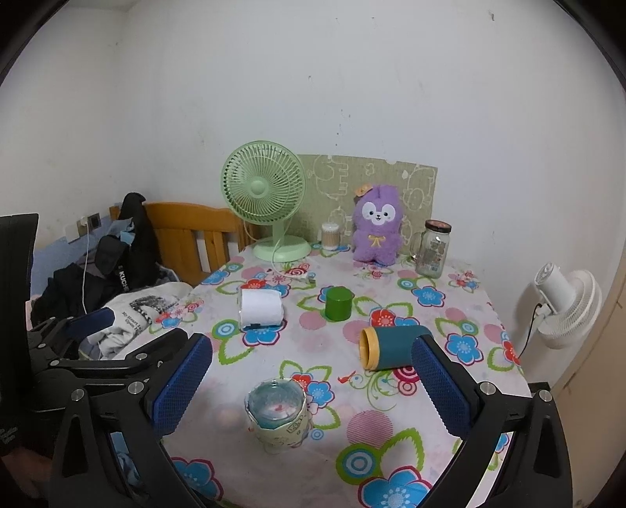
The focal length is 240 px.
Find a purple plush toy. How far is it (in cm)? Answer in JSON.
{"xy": [376, 217], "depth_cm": 61.6}
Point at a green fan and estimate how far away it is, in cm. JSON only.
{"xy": [261, 175], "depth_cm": 52.5}
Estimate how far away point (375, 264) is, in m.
0.651
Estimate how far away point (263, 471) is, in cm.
18.9
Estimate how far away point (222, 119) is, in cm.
67.8
